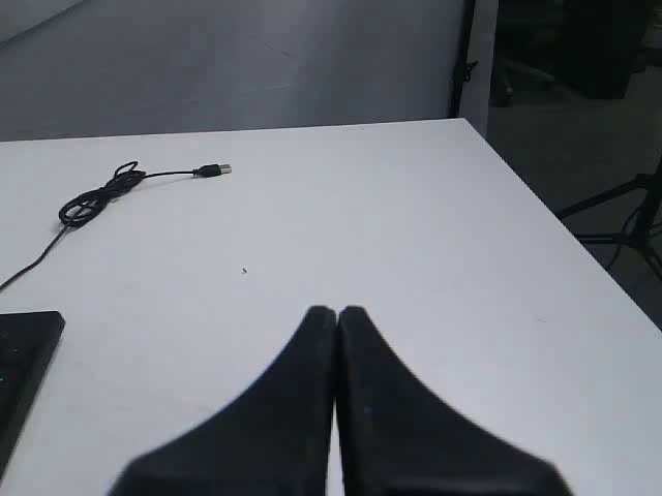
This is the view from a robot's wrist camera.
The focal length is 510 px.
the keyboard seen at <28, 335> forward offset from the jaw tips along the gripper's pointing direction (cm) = 18.2
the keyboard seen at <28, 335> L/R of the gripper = left
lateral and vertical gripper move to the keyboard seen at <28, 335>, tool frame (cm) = left by 19.0; down by 10.4
